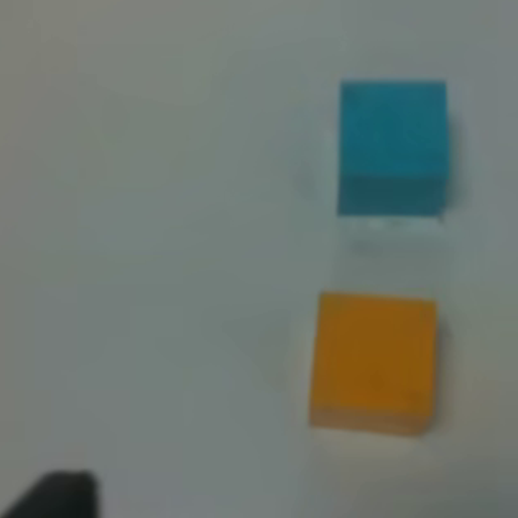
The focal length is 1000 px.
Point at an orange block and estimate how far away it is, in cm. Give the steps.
Pixel: (377, 341)
Edge pixels: (369, 430), (380, 297)
Size in the image = √((380 - 369)² + (430 - 297)²) = 133 px
True size ≈ 4.6 cm
Distance from the camera = focal length · true size / size in the image = 1000 · 4.6 / 133 = 34.6 cm
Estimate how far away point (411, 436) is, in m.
0.355
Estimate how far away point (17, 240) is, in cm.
38.5
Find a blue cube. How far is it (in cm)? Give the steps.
Pixel: (392, 122)
Edge pixels: (393, 216), (396, 83)
Size in the image = √((396 - 393)² + (216 - 83)²) = 133 px
True size ≈ 5.1 cm
Distance from the camera = focal length · true size / size in the image = 1000 · 5.1 / 133 = 38.3 cm
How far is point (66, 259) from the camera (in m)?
0.382
